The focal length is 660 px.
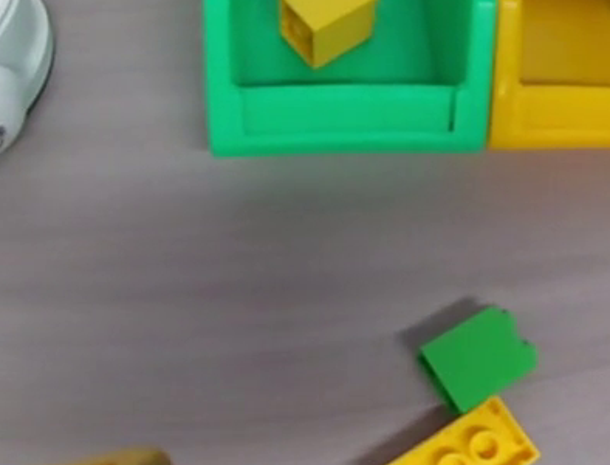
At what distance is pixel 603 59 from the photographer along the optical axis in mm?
332

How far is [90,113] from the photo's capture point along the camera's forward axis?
313mm

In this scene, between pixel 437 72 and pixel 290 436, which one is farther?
pixel 437 72

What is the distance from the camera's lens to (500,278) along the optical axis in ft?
0.921

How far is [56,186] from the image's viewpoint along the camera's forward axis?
29.6 cm

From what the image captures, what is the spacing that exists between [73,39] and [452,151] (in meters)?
0.217

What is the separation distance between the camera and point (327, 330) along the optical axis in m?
0.271

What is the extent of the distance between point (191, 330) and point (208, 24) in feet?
0.410

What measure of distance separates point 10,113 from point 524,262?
0.821ft

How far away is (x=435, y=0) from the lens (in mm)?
316

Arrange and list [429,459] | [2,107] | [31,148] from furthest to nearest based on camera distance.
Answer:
[31,148], [2,107], [429,459]

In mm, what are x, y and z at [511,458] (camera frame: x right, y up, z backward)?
(79, -92, -240)

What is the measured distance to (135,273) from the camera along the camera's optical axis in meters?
0.280

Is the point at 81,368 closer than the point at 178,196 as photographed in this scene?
Yes

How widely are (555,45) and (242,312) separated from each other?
224 mm

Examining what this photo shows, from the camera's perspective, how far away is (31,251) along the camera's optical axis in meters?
0.282

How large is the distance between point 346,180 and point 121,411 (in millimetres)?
146

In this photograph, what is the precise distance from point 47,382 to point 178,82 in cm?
16.1

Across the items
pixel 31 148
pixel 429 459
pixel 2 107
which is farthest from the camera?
pixel 31 148

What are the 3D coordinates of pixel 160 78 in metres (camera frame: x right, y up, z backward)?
(-0.077, 0.077, -0.323)

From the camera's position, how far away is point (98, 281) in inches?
10.92

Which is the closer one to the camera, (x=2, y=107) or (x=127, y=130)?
(x=2, y=107)

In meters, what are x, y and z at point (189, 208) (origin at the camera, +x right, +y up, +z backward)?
(-0.053, 0.010, -0.293)
